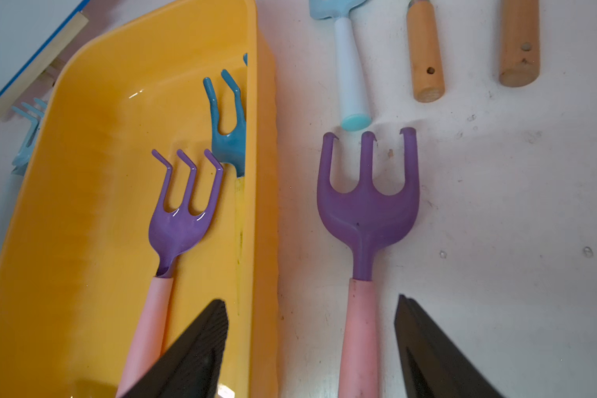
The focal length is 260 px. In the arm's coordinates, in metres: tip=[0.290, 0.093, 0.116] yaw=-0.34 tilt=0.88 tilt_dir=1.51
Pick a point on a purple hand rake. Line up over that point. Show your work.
Purple hand rake: pixel (364, 214)
Going straight down, the gripper lands at: (359, 297)
Error right in the picture ≈ 0.007 m
Error up in the picture ≈ 0.049 m
Picture right, in the arm's axes = (cos(yaw), sin(yaw)) = (cos(-0.34), sin(-0.34)) = (0.943, -0.333)
Picture up, in the arm's axes = (-sin(yaw), cos(yaw)) = (0.333, 0.943)
Move = error right × picture right + error up × picture up = 0.007 × (0.943, -0.333) + 0.049 × (0.333, 0.943) = (0.023, 0.044) m
Target = tip + move = (0.290, 0.093) + (0.023, 0.044) = (0.313, 0.137) m
Length of the move = √(0.023² + 0.044²) = 0.050 m
Lined up before moving (within 0.02 m)? 0.050 ≥ 0.02, so no
